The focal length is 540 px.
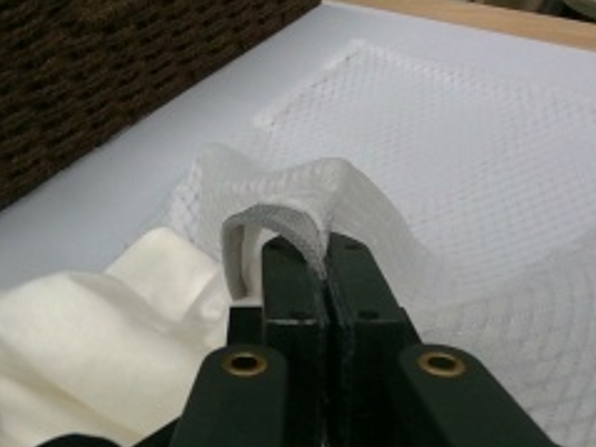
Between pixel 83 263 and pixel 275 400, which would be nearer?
pixel 275 400

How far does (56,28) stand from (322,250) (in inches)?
9.06

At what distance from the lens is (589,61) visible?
1.154 ft

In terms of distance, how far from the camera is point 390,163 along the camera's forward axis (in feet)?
0.941

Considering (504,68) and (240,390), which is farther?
(504,68)

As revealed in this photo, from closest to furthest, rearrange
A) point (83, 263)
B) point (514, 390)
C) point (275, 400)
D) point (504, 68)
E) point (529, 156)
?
point (275, 400) → point (514, 390) → point (83, 263) → point (529, 156) → point (504, 68)

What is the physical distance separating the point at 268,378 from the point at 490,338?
5.83 inches

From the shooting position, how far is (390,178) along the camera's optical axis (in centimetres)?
27.7

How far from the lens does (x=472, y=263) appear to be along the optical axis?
23.1 centimetres

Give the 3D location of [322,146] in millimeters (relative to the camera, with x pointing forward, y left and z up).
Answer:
(302, -13, 42)

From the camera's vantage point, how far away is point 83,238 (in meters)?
0.258

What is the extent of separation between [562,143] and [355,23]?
196mm

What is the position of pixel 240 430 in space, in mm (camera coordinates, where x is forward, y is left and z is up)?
(57, 6, -22)

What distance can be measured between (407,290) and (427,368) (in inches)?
5.79

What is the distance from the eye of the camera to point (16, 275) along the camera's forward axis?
241mm

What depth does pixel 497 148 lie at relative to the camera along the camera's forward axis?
290 mm

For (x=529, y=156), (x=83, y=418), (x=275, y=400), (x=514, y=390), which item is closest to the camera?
(x=275, y=400)

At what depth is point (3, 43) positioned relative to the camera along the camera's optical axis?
0.249m

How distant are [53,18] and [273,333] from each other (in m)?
0.251

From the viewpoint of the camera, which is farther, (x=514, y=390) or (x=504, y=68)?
(x=504, y=68)

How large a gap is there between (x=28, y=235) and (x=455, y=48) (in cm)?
29.3

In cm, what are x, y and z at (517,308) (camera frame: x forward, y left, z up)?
(20.4, -8.0, -3.1)

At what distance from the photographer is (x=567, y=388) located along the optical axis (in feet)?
0.607
